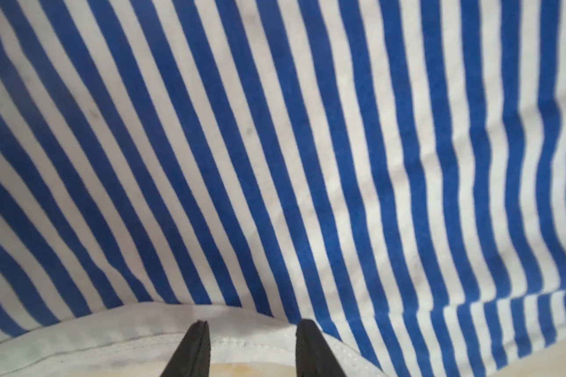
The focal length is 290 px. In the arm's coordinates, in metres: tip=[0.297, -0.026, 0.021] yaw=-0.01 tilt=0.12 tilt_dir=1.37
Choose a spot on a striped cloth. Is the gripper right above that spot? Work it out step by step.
Striped cloth: pixel (337, 124)
Where the gripper would land: (246, 312)
Offset right in the picture ≈ 0.027 m
Offset up in the picture ≈ 0.064 m
Picture right, in the arm's axes = (cos(yaw), sin(yaw)) = (cos(-0.01), sin(-0.01)) = (1.000, -0.010)
Picture up, in the arm's axes = (-sin(yaw), cos(yaw)) = (0.010, 1.000)
Move = offset right × picture right + offset up × picture up = 0.027 × (1.000, -0.010) + 0.064 × (0.010, 1.000) = (0.028, 0.064) m
New position = tip + move = (0.297, -0.026) + (0.028, 0.064) = (0.325, 0.038) m
Distance to move = √(0.028² + 0.064²) = 0.070 m
Lined up (within 0.02 m)? 0.070 ≥ 0.02, so no
